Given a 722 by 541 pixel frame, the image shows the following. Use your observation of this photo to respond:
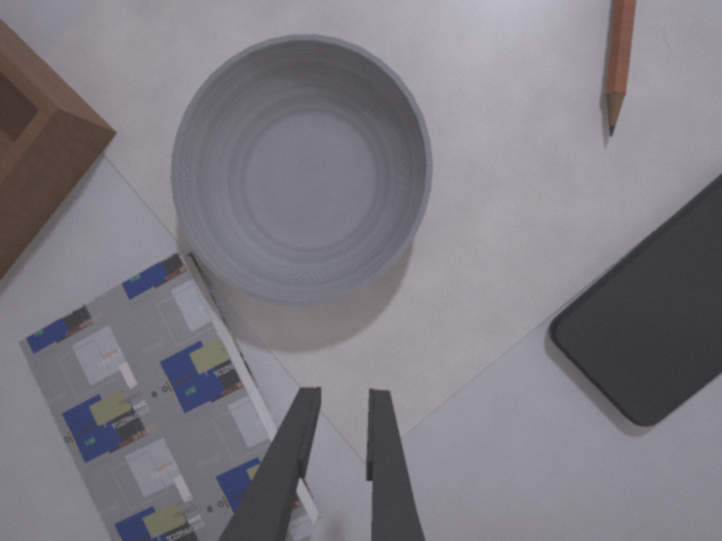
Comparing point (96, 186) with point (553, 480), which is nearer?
point (553, 480)

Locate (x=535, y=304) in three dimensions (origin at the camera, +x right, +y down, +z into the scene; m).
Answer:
(0.095, 0.019, 0.222)

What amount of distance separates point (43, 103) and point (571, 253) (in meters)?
0.290

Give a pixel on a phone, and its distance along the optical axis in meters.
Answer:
[653,316], 0.206 meters

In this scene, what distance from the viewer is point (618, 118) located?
214 millimetres

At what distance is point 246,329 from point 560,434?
7.39 inches

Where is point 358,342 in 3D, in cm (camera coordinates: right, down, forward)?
(-0.2, 4.1, 23.7)

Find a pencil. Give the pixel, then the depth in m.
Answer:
[619, 59], 0.204 m

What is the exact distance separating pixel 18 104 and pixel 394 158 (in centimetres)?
24.5

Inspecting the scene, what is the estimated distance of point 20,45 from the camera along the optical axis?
25.1 cm

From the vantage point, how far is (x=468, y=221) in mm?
226

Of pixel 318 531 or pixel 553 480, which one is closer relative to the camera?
pixel 553 480

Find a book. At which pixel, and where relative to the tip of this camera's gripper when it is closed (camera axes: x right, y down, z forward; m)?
[159, 407], offset (-0.112, 0.034, 0.089)

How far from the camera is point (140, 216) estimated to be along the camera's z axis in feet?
0.840

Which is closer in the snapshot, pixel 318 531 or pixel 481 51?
pixel 481 51

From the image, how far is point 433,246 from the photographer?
22.9cm

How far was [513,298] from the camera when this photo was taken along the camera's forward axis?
0.735 ft

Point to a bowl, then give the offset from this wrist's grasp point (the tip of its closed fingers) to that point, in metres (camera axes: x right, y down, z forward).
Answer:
[301, 169], offset (-0.028, -0.104, 0.084)

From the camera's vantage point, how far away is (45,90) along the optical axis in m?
0.220

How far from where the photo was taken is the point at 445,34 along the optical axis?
0.225 meters

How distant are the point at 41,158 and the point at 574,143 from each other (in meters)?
0.291
